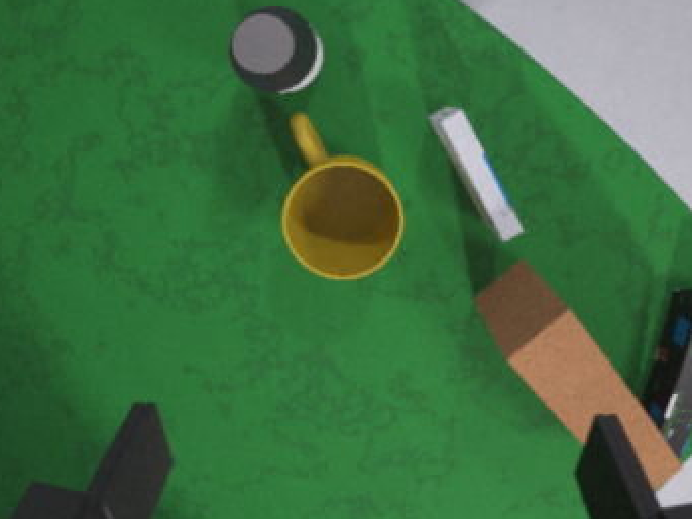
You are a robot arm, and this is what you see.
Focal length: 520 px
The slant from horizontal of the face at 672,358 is 89 degrees.
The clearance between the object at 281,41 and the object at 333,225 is 1.6 cm.
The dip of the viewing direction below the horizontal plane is 72 degrees.
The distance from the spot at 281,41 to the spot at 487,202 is 17.0 cm.
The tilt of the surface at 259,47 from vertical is 90 degrees.
